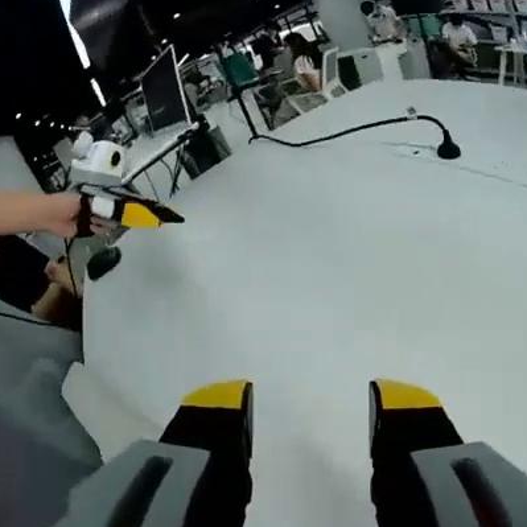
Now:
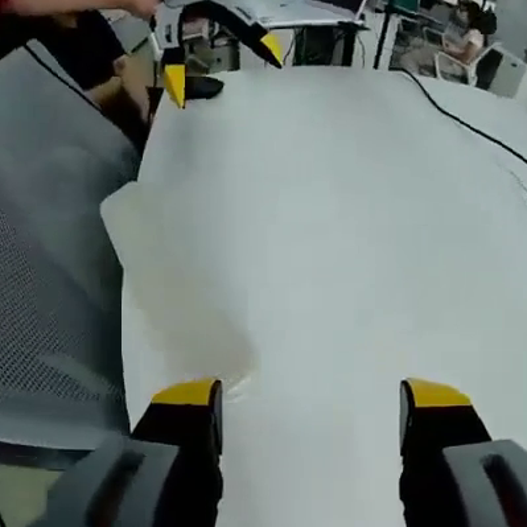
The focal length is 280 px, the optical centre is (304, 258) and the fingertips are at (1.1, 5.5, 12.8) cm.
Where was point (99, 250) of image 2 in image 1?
[78, 430]
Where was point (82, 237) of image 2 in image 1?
[69, 425]
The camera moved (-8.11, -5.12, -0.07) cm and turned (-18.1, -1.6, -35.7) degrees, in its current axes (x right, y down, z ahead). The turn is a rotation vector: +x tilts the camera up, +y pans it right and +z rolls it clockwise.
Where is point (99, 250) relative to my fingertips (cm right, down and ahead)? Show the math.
Match in image 1: (78, 430)
Lens distortion: too large to triangulate
Estimated depth ≈ 23.8 cm
Right of the camera ≈ -21.7 cm
Down from the camera ≈ -0.9 cm
From the fingertips = (right, down, depth) - fingertips = (-21.7, -0.9, 23.8) - (1.1, 5.5, 12.8) = (-22.8, -6.4, 11.0) cm
Is that point where the fingertips would close? no
